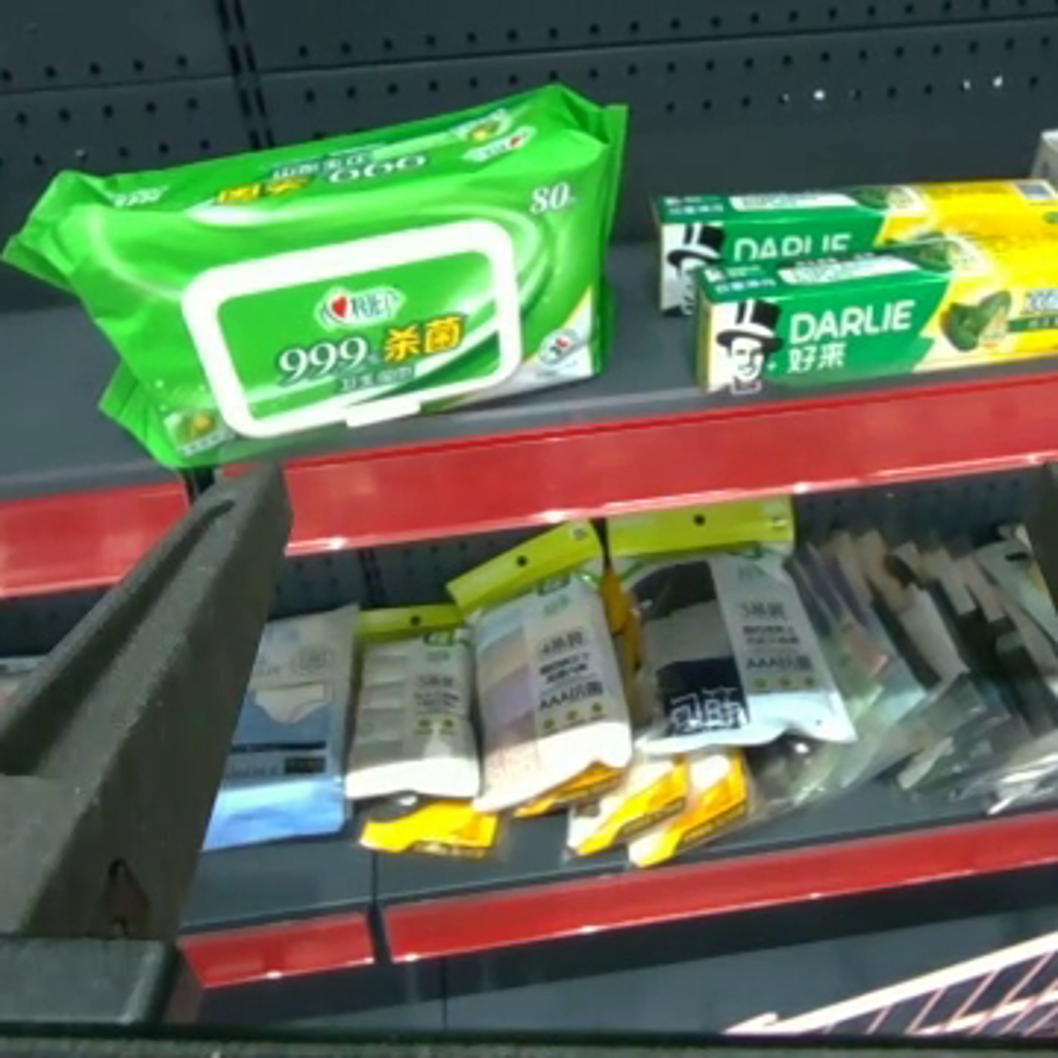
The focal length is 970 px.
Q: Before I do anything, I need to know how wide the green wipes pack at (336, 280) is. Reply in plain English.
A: The green wipes pack at (336, 280) has a width of 10.8 centimetres.
